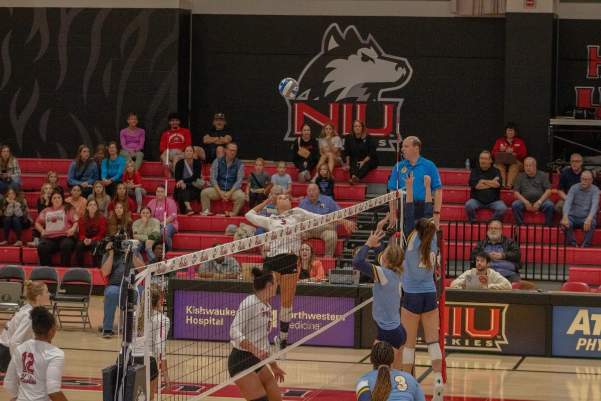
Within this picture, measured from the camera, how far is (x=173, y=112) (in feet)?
63.4

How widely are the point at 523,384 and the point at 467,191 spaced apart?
7.51 metres

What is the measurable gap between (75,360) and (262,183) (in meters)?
7.07

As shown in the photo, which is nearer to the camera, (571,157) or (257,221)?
(257,221)

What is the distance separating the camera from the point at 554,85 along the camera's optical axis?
19.0 m

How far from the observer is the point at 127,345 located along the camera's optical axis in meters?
5.77

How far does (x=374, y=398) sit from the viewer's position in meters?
5.83

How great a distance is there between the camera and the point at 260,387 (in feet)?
25.3

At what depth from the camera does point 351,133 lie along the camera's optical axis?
59.0ft

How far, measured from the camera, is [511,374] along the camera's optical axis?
1080 centimetres

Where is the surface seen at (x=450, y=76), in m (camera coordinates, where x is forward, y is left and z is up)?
(19.55, -3.42, 2.82)

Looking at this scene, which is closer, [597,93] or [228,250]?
[228,250]

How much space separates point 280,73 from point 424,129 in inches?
142

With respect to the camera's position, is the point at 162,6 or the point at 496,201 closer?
the point at 496,201

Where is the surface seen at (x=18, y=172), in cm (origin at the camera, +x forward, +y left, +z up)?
(1795, 591, 59)

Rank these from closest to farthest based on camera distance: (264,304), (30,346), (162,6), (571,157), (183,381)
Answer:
(30,346)
(264,304)
(183,381)
(571,157)
(162,6)

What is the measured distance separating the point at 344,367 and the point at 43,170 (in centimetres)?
1096

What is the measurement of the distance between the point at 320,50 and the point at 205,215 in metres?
5.16

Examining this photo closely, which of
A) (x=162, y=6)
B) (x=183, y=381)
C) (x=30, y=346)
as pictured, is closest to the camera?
(x=30, y=346)

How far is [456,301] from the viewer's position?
11914 millimetres

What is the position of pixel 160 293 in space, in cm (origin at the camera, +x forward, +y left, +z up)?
(727, 119, -79)

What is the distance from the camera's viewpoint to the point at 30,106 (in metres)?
20.2

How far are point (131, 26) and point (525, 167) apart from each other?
9.40 metres
